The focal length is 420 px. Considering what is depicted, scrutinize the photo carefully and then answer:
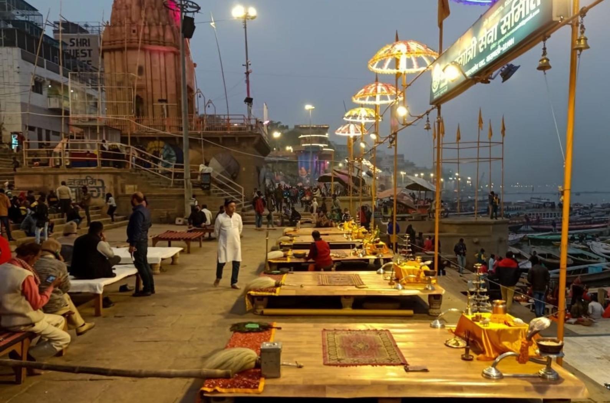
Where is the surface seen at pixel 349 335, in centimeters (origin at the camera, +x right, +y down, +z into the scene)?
(54, 164, 517)

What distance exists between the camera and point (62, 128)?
21203 millimetres

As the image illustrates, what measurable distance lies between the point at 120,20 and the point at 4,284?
94.7ft

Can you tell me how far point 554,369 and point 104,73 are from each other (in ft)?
101

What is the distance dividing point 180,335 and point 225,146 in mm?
21403

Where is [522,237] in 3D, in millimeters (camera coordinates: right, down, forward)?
(19551, 3192, 38062)

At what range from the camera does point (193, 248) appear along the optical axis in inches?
553

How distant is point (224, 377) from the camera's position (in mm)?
3375

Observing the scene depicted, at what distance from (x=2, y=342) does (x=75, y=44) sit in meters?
50.1

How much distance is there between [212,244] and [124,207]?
811 cm

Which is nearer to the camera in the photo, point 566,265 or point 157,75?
point 566,265

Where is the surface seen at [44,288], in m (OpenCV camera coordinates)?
(-3.23, 1.08, 5.25)

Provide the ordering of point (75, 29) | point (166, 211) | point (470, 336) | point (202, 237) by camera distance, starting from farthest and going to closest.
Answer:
point (75, 29) → point (166, 211) → point (202, 237) → point (470, 336)

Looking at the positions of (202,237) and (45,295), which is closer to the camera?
(45,295)

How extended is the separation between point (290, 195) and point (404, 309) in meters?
26.6

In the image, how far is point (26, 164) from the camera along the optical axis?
20.5 metres

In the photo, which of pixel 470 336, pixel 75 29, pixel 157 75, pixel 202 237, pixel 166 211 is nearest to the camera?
pixel 470 336

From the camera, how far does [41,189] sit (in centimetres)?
2000

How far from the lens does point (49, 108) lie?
34219 mm

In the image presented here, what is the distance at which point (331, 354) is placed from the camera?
15.0ft

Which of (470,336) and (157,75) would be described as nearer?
(470,336)

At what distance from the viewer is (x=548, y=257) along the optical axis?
1072 inches

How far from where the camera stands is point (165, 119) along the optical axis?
27281 mm
